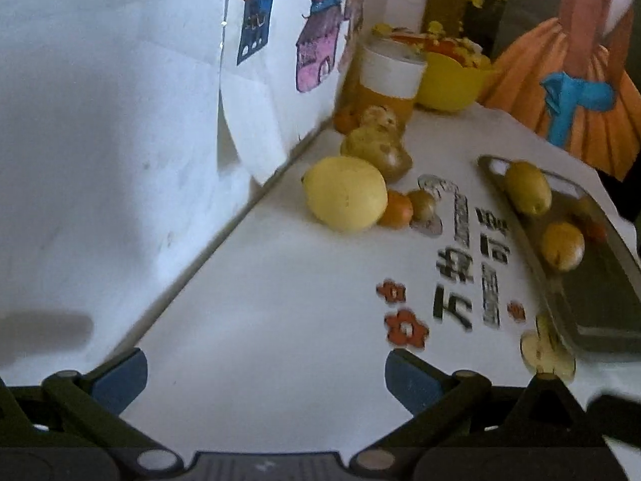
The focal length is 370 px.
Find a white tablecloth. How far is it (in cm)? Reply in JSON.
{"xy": [293, 315], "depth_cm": 21.9}
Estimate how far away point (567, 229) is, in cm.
26.2
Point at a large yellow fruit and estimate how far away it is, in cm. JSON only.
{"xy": [345, 200], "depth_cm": 24.8}
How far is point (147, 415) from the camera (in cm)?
16.2
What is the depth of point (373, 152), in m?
0.299
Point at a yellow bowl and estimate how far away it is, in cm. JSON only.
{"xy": [452, 83], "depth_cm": 44.1}
